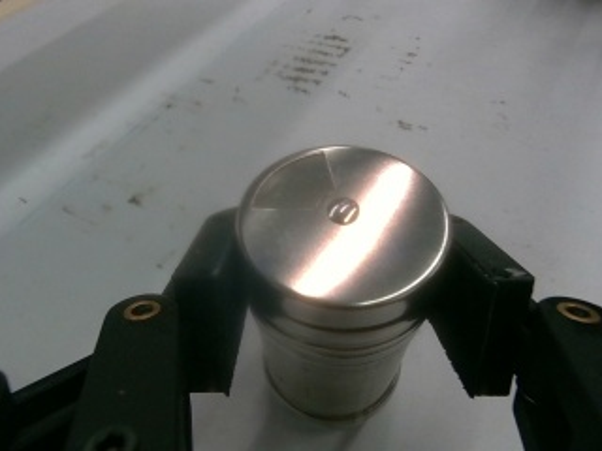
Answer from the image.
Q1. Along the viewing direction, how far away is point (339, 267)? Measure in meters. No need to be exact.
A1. Close to 0.07m.

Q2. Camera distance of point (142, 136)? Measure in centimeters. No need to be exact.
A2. It's about 23cm away.

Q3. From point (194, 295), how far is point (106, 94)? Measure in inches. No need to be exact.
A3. About 9in, straight-line.

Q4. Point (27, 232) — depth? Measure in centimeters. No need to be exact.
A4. The camera is 19cm from point (27, 232).

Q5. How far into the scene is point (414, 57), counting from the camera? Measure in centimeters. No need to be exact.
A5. Around 27cm.

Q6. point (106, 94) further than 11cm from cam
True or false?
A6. true

